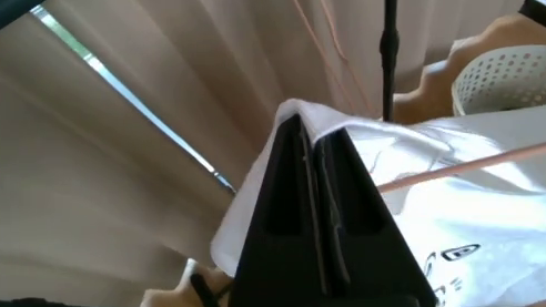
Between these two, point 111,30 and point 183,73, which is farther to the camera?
point 183,73

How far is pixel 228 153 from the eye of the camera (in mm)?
981

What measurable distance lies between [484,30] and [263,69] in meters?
1.055

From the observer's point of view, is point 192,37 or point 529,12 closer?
point 192,37

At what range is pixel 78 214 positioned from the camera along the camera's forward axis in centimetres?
76.4

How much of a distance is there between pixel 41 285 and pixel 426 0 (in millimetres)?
1228

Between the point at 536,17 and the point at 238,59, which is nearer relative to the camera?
the point at 238,59

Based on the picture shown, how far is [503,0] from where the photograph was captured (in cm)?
128.3

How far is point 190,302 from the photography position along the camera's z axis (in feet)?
4.283

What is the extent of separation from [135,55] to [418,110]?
111.9 centimetres

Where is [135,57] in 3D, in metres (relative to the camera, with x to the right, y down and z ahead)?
(-0.229, -0.161, 0.602)

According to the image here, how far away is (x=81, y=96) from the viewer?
596 mm

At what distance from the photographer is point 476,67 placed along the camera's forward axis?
3.679ft

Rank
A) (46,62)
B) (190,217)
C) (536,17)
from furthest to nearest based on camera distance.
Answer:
(536,17), (190,217), (46,62)

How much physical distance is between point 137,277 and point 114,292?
0.070 meters

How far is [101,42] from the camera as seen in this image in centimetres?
54.6

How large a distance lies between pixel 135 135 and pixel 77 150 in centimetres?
10.9

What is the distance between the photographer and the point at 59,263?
825 millimetres

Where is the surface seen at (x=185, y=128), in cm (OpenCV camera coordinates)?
(-18.9, -5.6, 78.8)

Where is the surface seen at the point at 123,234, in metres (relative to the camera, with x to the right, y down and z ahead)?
(-0.371, 0.201, 0.910)

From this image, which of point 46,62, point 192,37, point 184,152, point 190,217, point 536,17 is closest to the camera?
point 46,62

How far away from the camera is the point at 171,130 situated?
766mm

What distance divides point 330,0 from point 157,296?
1.093 m
